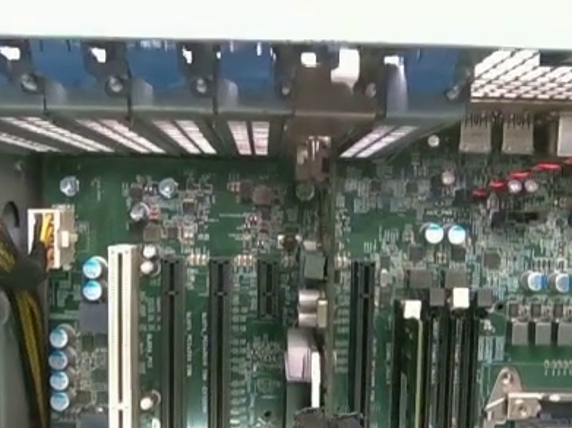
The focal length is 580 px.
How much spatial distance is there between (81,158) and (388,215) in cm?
13.3

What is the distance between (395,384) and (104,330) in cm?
12.8

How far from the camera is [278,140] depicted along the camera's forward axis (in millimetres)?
194

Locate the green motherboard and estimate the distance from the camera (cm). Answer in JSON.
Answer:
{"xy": [264, 338], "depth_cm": 24.8}

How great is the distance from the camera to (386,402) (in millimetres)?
250

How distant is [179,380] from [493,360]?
139mm

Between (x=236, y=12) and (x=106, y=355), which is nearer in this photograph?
(x=236, y=12)

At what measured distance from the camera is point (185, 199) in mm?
248

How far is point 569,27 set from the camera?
4.04 inches

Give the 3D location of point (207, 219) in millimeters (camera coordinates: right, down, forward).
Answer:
(-34, 3, 248)

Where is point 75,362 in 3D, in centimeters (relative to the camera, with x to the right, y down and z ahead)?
(-9.1, 6.4, 24.5)

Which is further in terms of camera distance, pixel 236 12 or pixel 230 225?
pixel 230 225

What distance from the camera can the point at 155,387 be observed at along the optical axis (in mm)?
246

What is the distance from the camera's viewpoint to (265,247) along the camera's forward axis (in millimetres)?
249

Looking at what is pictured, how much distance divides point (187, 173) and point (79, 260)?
60mm

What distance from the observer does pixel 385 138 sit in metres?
0.179

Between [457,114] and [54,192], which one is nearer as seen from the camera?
[457,114]

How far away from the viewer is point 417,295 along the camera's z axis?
250mm
